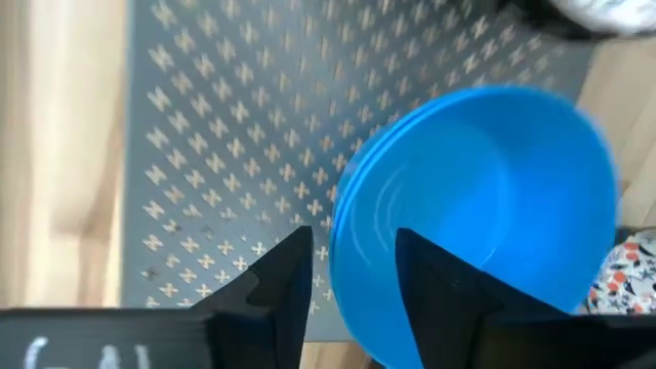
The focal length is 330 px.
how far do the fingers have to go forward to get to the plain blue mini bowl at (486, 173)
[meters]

0.048 meters.

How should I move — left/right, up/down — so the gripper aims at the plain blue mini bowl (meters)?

Right: 0.061 meters, up: 0.009 meters.

